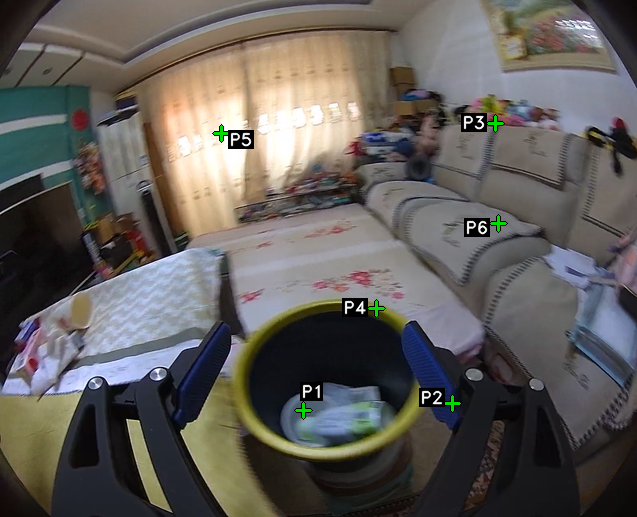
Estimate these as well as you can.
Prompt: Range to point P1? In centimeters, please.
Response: 31.9 cm

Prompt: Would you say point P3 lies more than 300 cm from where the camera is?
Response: No

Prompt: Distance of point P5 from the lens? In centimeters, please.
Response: 234.7 cm

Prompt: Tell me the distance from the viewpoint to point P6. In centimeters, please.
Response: 88.6 cm

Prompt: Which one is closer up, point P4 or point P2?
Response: Point P2

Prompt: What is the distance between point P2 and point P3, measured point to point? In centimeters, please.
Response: 189.0 cm

